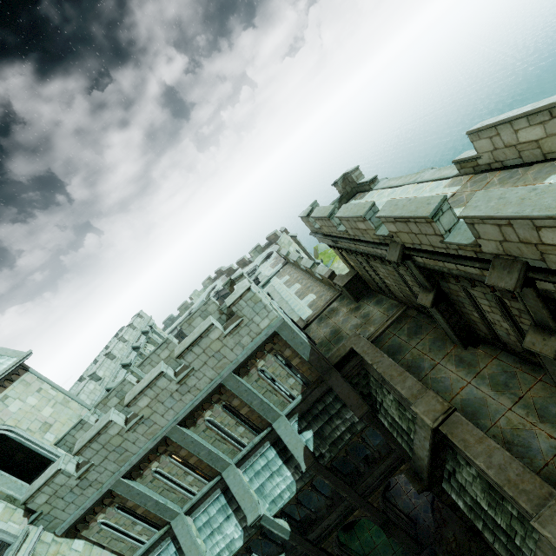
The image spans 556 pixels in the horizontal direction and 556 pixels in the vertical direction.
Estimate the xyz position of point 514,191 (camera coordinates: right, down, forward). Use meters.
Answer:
(4.12, -1.50, 4.84)

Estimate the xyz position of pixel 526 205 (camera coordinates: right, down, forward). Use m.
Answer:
(4.02, -1.18, 4.50)

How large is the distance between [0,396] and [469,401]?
67.9ft

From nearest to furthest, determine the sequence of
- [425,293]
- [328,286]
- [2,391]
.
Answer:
[425,293] < [2,391] < [328,286]

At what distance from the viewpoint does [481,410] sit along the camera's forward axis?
827 centimetres

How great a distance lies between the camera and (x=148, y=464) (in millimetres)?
12109

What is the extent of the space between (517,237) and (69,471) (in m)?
16.5

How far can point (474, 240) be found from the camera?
19.5ft

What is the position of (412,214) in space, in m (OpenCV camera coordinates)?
(3.36, -1.60, 6.95)

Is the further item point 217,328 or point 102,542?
point 102,542

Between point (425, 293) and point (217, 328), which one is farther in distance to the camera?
point (217, 328)

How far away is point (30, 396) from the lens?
1516 cm

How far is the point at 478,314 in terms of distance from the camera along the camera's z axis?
855cm

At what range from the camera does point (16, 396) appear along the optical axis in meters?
14.5

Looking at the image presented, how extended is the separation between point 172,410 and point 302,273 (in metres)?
17.5

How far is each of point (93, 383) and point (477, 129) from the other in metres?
24.5

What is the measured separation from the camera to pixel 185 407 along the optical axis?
11.7m

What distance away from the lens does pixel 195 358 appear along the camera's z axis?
11.4 metres

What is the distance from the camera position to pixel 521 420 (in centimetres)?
747

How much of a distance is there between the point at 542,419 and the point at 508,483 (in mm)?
2130

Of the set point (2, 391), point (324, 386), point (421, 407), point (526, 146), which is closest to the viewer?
point (526, 146)

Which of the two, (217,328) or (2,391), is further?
(2,391)

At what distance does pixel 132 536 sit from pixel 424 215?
17.7 meters
